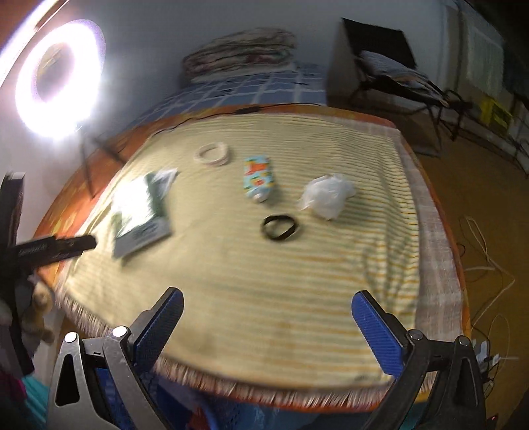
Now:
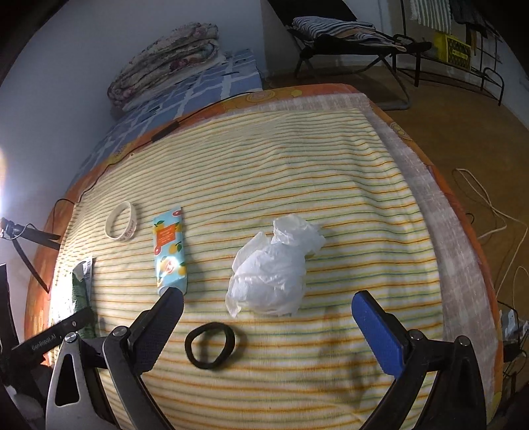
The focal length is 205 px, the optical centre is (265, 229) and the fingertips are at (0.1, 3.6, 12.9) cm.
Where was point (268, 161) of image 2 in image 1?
[329, 150]
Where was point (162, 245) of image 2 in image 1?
[255, 171]
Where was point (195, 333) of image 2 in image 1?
[270, 218]
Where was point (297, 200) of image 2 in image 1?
[343, 172]
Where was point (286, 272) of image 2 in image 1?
[338, 191]
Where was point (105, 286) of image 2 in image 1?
[187, 189]
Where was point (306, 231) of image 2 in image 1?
[349, 181]
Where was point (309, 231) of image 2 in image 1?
[348, 184]
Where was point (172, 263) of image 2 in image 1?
[263, 180]
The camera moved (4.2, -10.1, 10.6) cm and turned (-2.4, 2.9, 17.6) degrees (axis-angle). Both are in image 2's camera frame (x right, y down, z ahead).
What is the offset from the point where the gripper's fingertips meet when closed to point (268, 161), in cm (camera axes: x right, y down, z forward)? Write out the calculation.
In image 1: (329, 150)
Lens distortion: too large to triangulate
Estimated depth ≈ 21.4 cm
Right of the camera ≈ 0.3 cm
Down from the camera ≈ -7.3 cm
Offset = (right, down, depth) - fingertips = (0.3, -7.3, 21.4) - (0.1, 3.6, 12.9) = (0.2, -10.9, 8.5) cm
Between the fingers? no
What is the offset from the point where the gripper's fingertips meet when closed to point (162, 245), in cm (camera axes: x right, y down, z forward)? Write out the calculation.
In image 1: (255, 171)
Lens distortion: small
Without the rotation = (255, 171) rotated by (2.4, -2.9, -17.6) degrees = (226, 169)
Shift in y = 169 - 245 = -76 px
Pixels from centre = 169 - 229 = -60 px
Depth = (focal length * move down - pixels from centre * move ahead) / shift = (205 * (-10.1) - (-60) * 10.6) / (-76) = (-2070.5 - (-636)) / (-76) = -1434.5 / (-76) = 18.9 cm
Right of the camera ≈ -10.5 cm
Down from the camera ≈ 1.7 cm
Offset = (right, down, depth) - fingertips = (-10.5, 1.7, 18.9) - (0.1, 3.6, 12.9) = (-10.6, -1.9, 6.0) cm
Between the fingers? no
